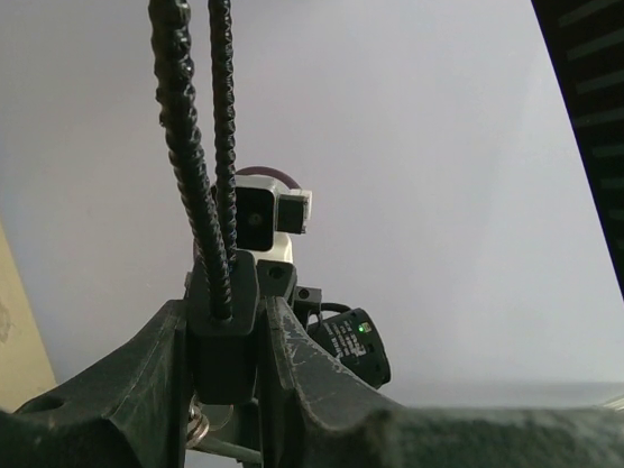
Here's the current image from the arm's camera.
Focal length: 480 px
What's the camera's distance to point <220, 390>?

0.124 m

Could you figure out which of point <101, 237> and point <541, 242> is farther away?

point <541, 242>

Camera-to-point <153, 348> range?

0.097 m

Tell me the distance from the camera to point <107, 31>.

0.716 m

Depth to point <397, 130>, please.

0.801 m

what is distance between point <220, 390> and point <101, 237>

0.676 m

How far is point <131, 416> from me, looking through this camera?

0.068 m

